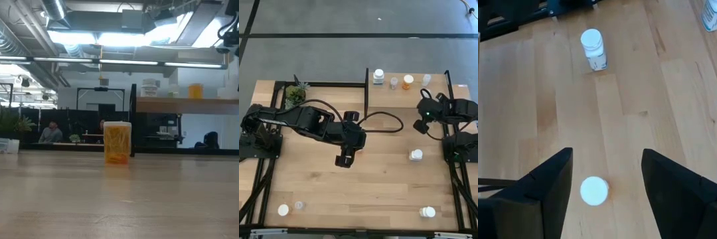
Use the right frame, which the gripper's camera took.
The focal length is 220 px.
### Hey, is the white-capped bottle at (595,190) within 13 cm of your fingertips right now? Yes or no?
no

